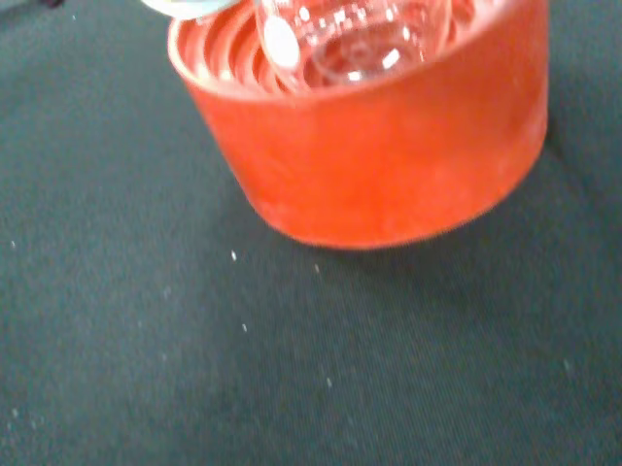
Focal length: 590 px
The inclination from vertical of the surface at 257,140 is 1 deg.
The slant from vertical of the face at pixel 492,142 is 0 deg.
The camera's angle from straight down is 45 deg.
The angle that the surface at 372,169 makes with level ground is 89 deg.
